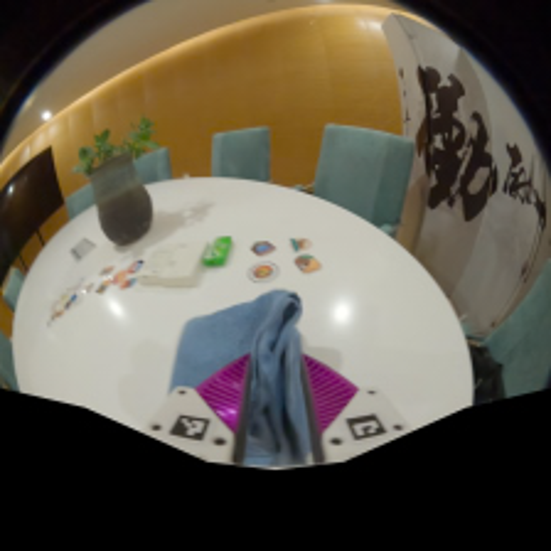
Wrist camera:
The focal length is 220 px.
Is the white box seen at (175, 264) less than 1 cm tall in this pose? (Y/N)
N.
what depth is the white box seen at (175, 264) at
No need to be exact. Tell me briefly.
The white box seen at (175, 264) sits about 41 cm away.
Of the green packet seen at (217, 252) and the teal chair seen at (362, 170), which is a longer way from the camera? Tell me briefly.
The teal chair is further away.
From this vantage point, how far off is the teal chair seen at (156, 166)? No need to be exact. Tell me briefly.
I'd estimate 142 cm.
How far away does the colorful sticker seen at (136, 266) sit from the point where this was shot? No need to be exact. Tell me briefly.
Looks like 48 cm.
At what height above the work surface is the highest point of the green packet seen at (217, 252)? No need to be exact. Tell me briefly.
Its top is 2 cm up.
